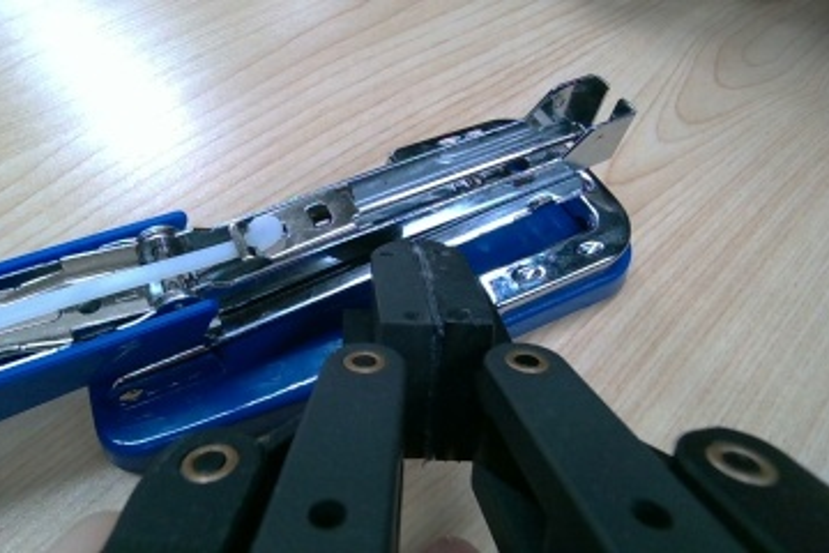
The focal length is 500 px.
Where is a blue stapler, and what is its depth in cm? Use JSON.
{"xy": [176, 316], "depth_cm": 8.8}
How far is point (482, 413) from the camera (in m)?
0.075
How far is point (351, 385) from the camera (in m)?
0.066
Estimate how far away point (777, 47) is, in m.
0.196
